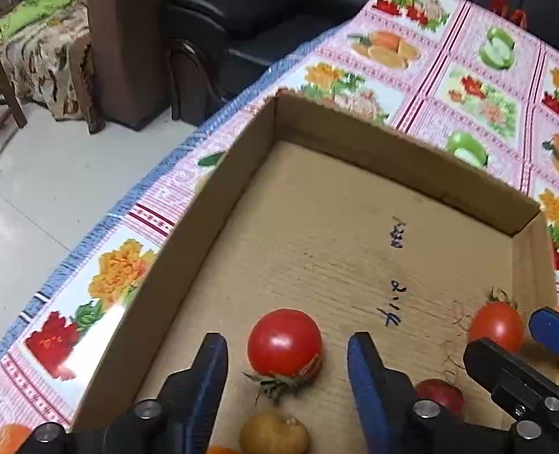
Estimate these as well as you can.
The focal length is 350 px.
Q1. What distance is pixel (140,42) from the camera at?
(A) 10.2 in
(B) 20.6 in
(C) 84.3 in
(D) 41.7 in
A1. (D) 41.7 in

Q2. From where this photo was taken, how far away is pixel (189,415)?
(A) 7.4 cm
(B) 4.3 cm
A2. (A) 7.4 cm

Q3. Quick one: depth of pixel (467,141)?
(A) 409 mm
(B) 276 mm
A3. (B) 276 mm

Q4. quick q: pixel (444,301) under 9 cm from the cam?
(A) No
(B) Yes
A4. (A) No

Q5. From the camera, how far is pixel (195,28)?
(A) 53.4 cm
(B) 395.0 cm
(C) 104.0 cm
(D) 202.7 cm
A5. (C) 104.0 cm

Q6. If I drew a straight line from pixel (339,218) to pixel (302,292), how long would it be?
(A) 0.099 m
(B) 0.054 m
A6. (B) 0.054 m

